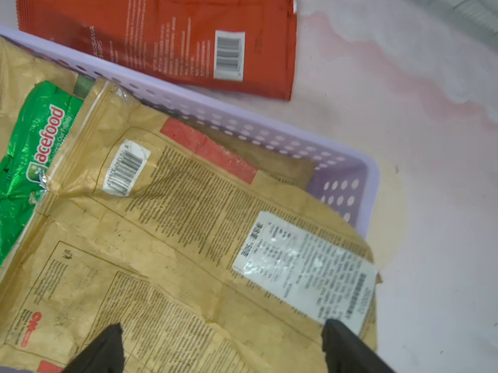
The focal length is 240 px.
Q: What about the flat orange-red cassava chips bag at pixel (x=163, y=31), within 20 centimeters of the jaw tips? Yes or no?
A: No.
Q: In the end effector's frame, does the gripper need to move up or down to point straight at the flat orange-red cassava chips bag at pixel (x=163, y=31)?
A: Up.
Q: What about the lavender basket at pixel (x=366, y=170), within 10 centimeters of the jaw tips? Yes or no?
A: No.
